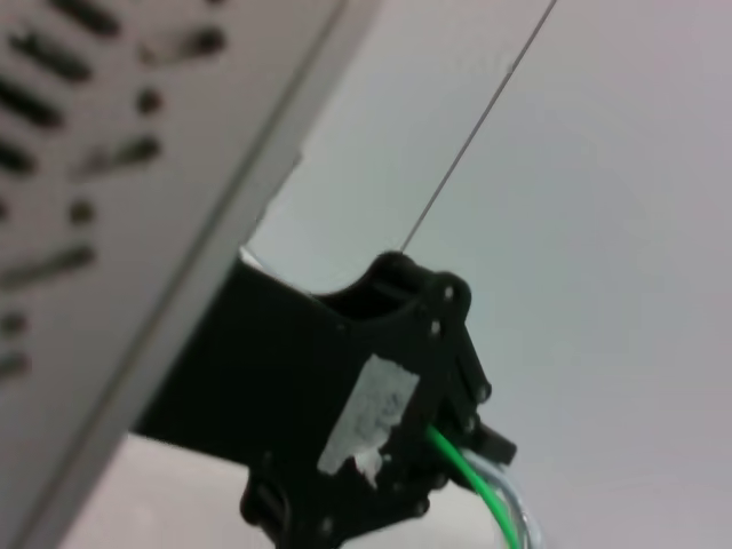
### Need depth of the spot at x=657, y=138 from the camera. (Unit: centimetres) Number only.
43.3

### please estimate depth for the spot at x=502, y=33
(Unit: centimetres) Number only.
50.4

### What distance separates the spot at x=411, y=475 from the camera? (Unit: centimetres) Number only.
18.3

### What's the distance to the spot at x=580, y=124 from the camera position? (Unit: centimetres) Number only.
47.0

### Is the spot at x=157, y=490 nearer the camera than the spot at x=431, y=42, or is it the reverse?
spot at x=157, y=490

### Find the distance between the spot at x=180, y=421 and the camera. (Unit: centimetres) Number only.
13.6

